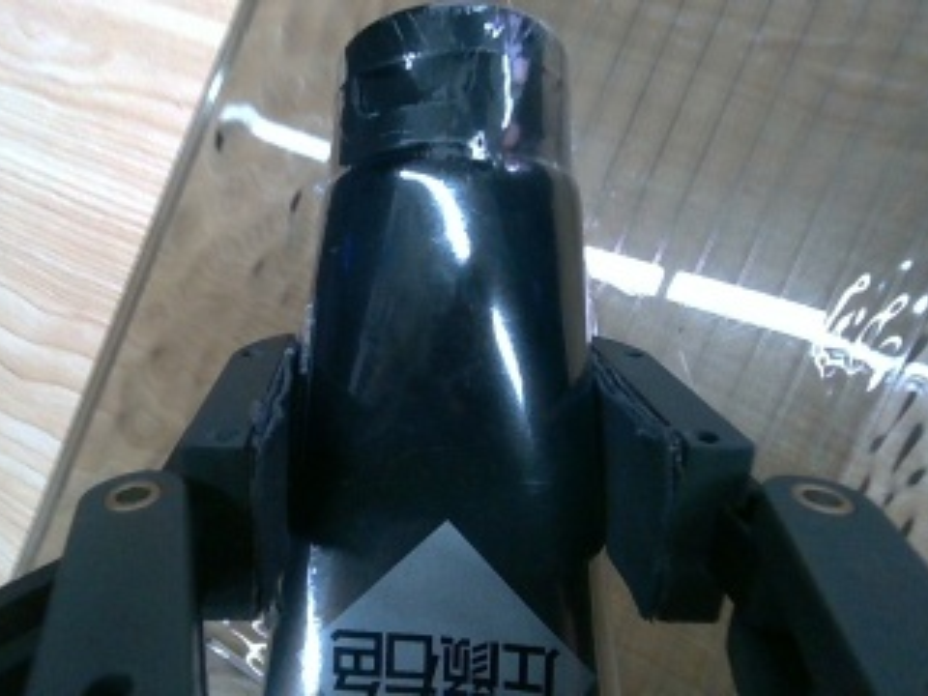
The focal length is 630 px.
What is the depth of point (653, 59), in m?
0.169
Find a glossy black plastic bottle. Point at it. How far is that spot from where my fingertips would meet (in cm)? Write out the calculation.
Where the fingertips would meet: at (431, 384), depth ≈ 11.2 cm
Glossy black plastic bottle: at (445, 398), depth ≈ 7.8 cm
Forward = object depth − fingertip depth = 7.8 − 11.2 = -3.4 cm
Right of the fingertips ≈ -0.1 cm
Down from the fingertips ≈ 0.0 cm
Distance = √(forward² + right² + down²) = √((-3.4)² + (-0.1)² + 0.0²) = 3.4 cm
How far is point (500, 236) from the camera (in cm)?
8.0
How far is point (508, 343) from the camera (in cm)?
7.8
